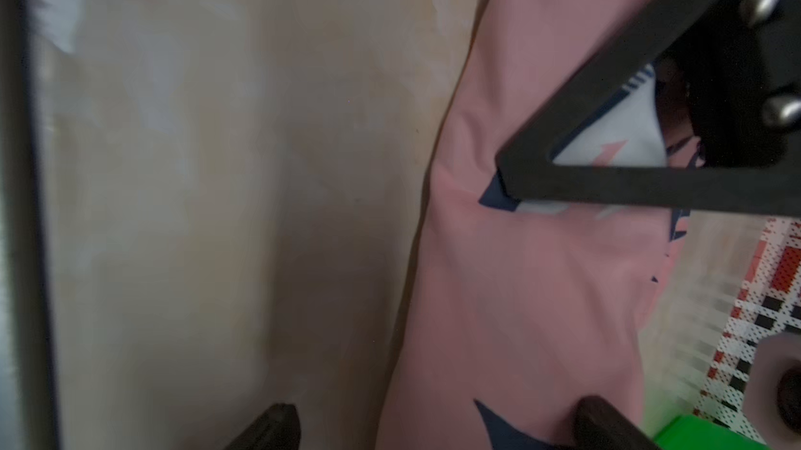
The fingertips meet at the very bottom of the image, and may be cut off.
To land the fingertips on the shorts at [518, 308], translate the gripper 1 inch to the right, 1 inch up and 1 inch forward.
